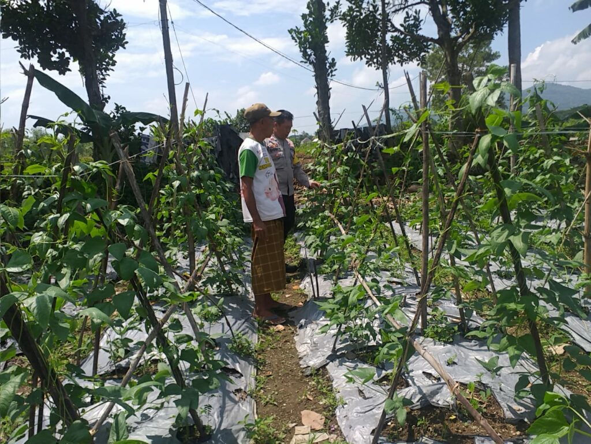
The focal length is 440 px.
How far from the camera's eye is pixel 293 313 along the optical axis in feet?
13.0

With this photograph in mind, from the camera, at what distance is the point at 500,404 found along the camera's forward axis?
2211 millimetres

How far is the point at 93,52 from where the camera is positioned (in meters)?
8.65

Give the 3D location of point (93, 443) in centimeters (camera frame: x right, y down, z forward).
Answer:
(-85, 93, 186)

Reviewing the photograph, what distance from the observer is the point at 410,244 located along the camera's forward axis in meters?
4.38

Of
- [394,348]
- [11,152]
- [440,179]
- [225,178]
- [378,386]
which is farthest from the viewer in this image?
[225,178]

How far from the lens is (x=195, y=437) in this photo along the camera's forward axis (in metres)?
2.15

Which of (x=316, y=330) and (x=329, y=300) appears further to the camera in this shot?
(x=316, y=330)

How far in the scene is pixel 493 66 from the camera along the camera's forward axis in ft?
4.57

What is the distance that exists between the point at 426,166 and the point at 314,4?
33.1 ft

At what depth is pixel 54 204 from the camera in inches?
90.4

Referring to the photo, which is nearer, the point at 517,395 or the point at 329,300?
the point at 517,395

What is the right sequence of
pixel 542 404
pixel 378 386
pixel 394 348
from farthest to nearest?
pixel 378 386 → pixel 394 348 → pixel 542 404

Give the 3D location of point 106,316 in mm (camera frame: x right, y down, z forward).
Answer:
(-567, 283, 1324)

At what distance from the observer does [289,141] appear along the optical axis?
4.44 metres

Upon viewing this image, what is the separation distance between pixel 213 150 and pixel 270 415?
21.1ft

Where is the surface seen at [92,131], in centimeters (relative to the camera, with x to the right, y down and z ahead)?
(-93, -41, 202)

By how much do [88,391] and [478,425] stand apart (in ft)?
5.82

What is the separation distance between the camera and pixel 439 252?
5.85 feet

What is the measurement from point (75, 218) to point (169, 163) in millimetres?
2281

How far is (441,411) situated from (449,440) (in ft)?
0.61

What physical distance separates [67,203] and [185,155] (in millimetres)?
2089
